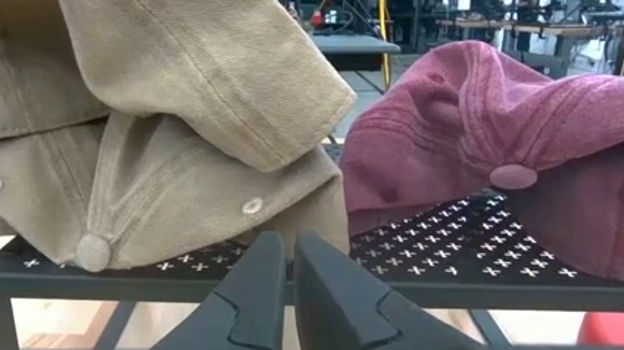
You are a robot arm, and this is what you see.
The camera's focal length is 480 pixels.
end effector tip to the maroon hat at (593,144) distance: 17 centimeters
